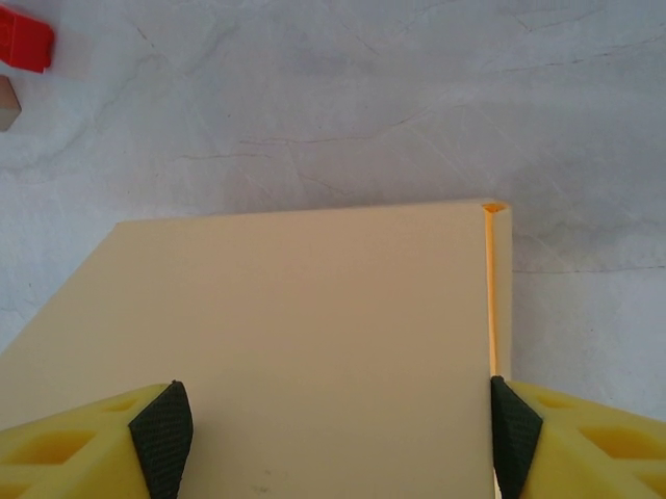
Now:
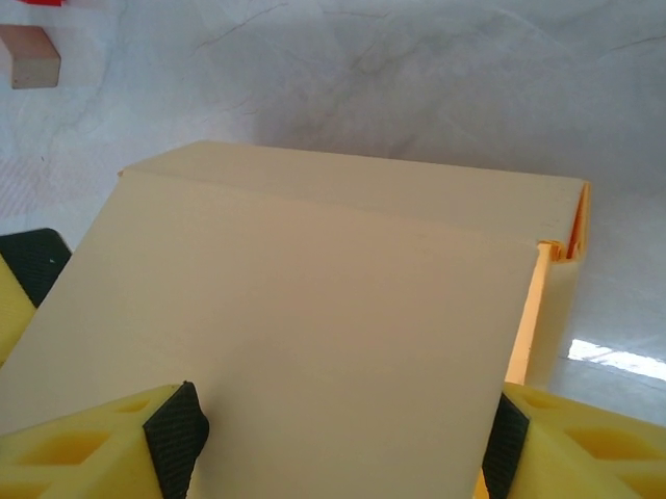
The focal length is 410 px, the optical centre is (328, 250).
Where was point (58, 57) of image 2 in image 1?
[19, 109]
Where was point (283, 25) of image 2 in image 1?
[262, 170]
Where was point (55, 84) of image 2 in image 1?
[5, 129]
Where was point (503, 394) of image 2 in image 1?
on the gripper
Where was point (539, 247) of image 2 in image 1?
moved
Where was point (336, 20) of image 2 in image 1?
[307, 183]
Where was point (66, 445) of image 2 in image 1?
on the gripper
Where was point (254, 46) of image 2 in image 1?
[233, 175]
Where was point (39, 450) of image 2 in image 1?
on the gripper
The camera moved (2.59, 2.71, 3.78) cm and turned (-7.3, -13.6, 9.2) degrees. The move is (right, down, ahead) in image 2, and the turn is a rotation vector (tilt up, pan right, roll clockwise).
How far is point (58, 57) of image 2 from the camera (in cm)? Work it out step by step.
Same point in image 1: (19, 109)
Lens distortion: small
Without the rotation = (19, 109) rotated by (7.3, 13.6, -9.2) degrees = (122, 112)
Shift in x = 122 - 58 = 64 px
Pixels from centre = 122 - 328 = -206 px
Depth = (focal length · move right - pixels from centre · move ahead) / shift = (410 · 2.59 - (-206) · 3.78) / 64 = (1061.9 - (-778.68)) / 64 = 1840.58 / 64 = 28.8 cm
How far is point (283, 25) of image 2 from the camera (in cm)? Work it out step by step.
Same point in image 1: (262, 170)
Lens distortion: small
Without the rotation = (262, 170) rotated by (7.3, 13.6, -9.2) degrees = (343, 120)
Shift in y = 120 - 25 = 95 px
Pixels from centre = 120 - 250 = -130 px
Depth = (focal length · move down - pixels from centre · move ahead) / shift = (410 · 2.71 - (-130) · 3.78) / 95 = (1111.1 - (-491.4)) / 95 = 1602.5 / 95 = 16.9 cm
